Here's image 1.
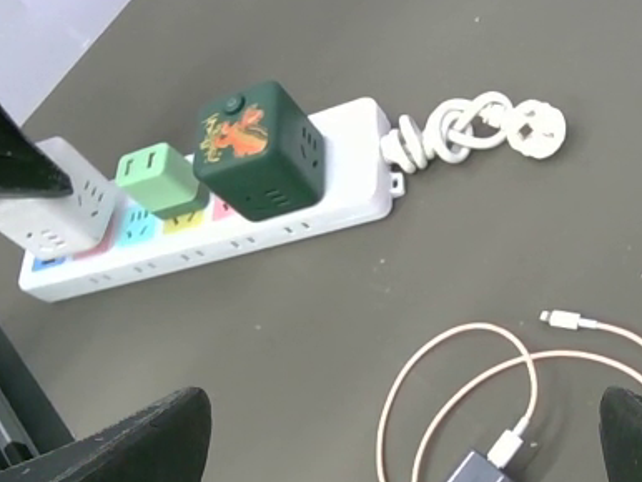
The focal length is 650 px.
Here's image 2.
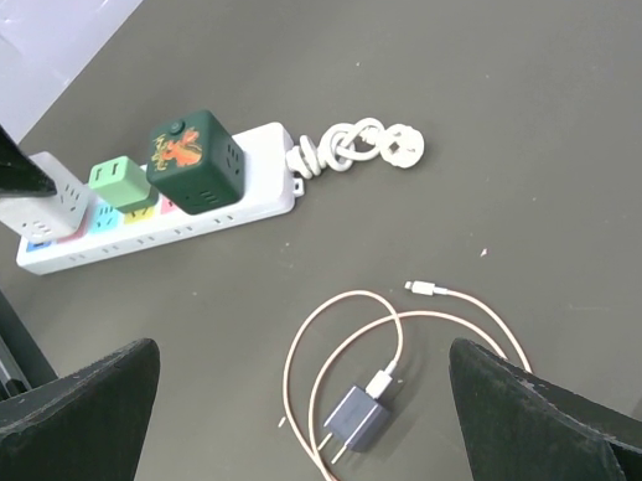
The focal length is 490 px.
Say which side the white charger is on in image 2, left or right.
left
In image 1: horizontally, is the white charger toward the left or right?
left
